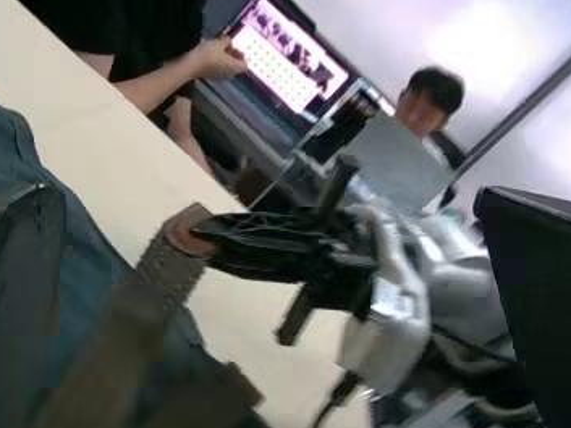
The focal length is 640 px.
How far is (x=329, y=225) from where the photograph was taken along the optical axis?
37.9 centimetres

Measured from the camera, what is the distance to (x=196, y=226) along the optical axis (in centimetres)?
33.3

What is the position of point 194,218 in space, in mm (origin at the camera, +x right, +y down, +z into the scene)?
(-49, 2, 341)

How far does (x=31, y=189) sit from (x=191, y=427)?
0.965ft

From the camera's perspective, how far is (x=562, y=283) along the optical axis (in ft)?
0.277

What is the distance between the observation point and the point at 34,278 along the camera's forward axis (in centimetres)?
8.3

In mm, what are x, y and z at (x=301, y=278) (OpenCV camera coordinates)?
(8, 36, 359)

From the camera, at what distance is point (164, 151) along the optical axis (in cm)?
73.7

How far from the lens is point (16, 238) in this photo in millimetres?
76

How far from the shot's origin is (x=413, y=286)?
1.134 ft

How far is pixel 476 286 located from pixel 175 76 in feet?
2.916

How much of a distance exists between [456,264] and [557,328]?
1.087 ft

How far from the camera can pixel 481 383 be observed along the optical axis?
0.451 metres

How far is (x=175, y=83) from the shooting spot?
1.194 m

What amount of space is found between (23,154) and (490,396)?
367 mm

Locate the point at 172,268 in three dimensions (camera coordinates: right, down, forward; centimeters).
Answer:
(-5.5, 2.6, 30.1)
